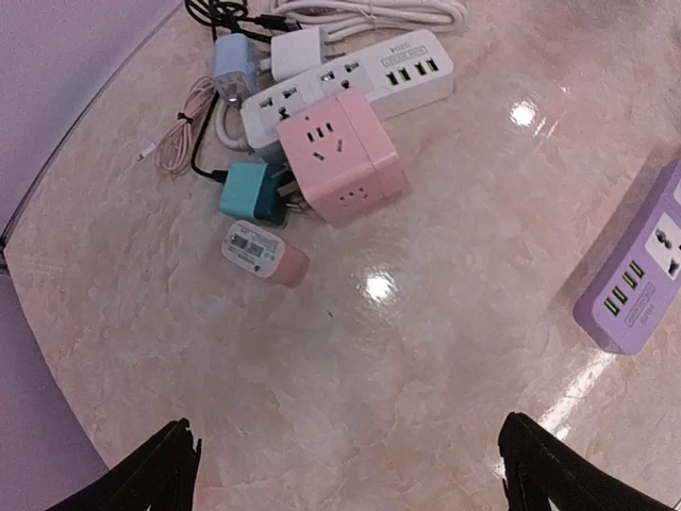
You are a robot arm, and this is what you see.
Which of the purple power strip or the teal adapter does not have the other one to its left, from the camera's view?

The teal adapter.

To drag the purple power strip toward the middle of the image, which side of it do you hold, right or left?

Left.

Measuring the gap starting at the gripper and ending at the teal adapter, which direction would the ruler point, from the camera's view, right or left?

Left.

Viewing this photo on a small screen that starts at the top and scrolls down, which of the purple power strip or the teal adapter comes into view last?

The purple power strip.

